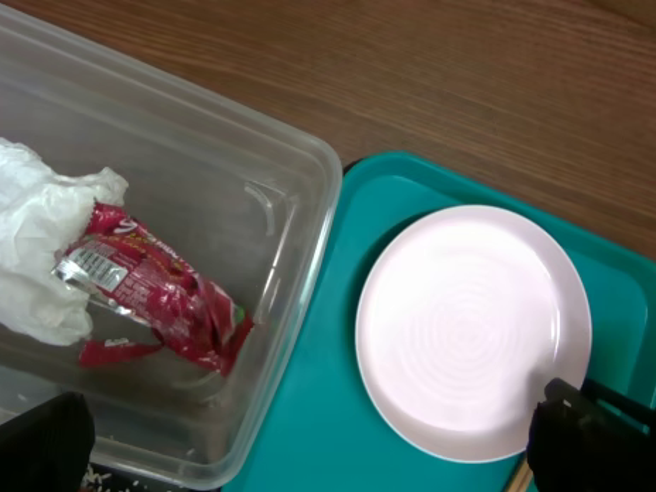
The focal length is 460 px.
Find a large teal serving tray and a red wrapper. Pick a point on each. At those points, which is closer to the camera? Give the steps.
Large teal serving tray: at (331, 461), depth ≈ 33.2 cm
Red wrapper: at (127, 267), depth ≈ 25.2 cm
Compare the depths: 25.2 < 33.2
Closer to the camera: red wrapper
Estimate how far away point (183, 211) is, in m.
0.322
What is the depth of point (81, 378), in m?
0.302
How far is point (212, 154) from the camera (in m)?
0.323
